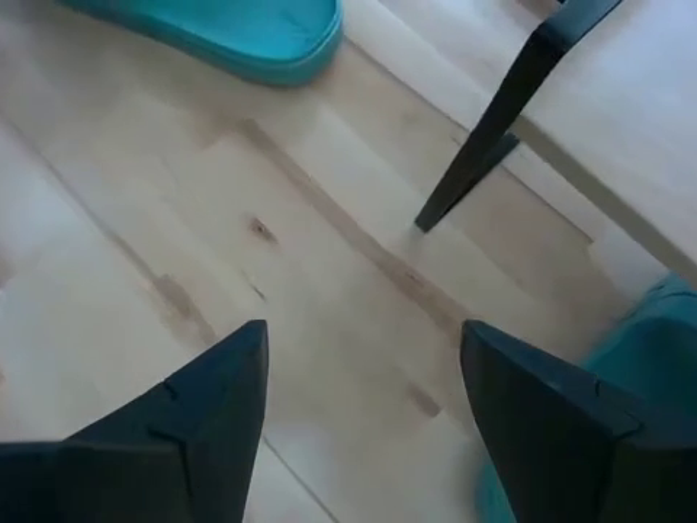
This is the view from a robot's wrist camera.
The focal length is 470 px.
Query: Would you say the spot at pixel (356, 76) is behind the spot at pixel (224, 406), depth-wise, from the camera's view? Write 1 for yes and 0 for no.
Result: 1
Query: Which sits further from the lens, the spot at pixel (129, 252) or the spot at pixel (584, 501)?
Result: the spot at pixel (129, 252)
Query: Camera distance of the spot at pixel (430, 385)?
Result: approx. 0.281 m
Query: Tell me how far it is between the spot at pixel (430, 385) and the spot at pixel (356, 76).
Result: approx. 0.215 m
